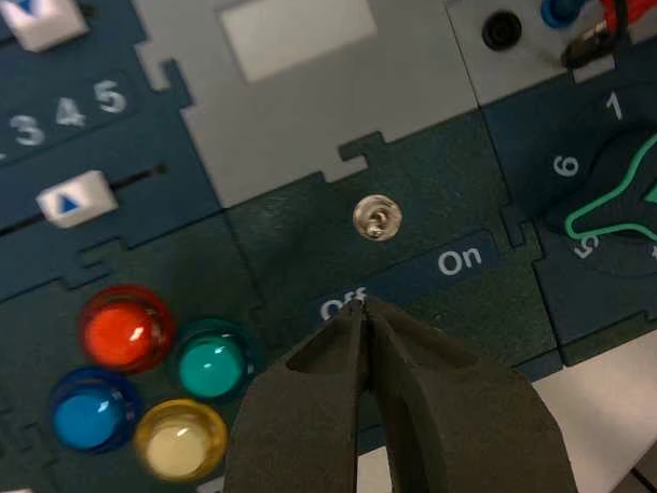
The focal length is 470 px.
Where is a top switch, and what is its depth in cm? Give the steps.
Position in the image: (375, 215)
Endpoints: (353, 217), (401, 217)
Apparent size = 401 − 353 = 48 px
Real size ≈ 1.8 cm
Distance = focal length × real size ÷ apparent size = 470 × 1.8 ÷ 48 = 17.6 cm
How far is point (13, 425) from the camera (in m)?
0.17
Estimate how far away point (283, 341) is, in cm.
17.4
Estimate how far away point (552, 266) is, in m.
0.18
